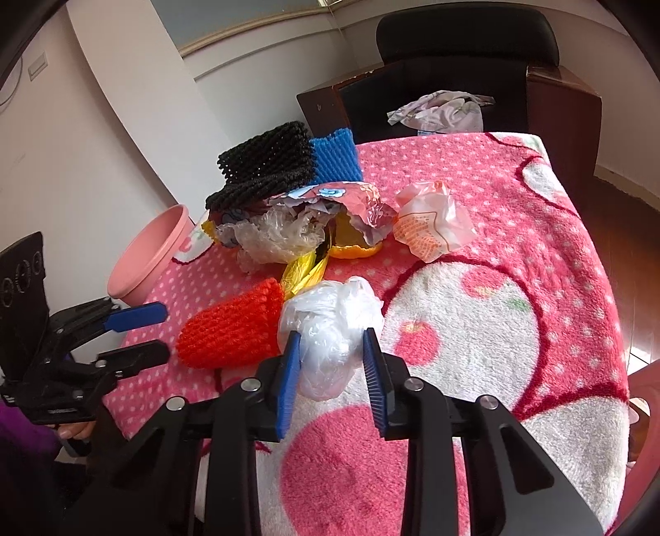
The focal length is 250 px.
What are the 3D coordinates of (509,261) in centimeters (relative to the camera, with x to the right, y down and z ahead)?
(13.2, -0.7, 15.5)

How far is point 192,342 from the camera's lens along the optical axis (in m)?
0.158

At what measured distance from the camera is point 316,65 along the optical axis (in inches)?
41.30

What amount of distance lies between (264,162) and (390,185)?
13.7 cm

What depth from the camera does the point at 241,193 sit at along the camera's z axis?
0.183 m

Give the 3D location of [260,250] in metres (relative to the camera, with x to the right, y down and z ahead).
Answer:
(-0.053, -0.016, 0.185)

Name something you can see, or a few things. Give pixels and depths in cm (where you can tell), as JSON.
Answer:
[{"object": "blue foam net", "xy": [334, 158]}, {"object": "crumpled white plastic bag", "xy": [330, 325], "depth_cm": 11.6}]

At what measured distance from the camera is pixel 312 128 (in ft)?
2.703

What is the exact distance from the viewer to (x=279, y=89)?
99.9cm

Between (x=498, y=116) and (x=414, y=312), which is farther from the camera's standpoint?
(x=498, y=116)

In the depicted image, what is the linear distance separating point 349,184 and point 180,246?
0.290 m

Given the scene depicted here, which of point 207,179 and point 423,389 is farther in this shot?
point 207,179

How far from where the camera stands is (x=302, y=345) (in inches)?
4.43

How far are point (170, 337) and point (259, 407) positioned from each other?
0.224 meters

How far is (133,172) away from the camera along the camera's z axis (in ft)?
2.110

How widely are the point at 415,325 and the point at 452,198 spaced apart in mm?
88

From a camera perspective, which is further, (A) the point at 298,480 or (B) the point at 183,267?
(B) the point at 183,267

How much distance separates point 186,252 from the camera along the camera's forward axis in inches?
13.28
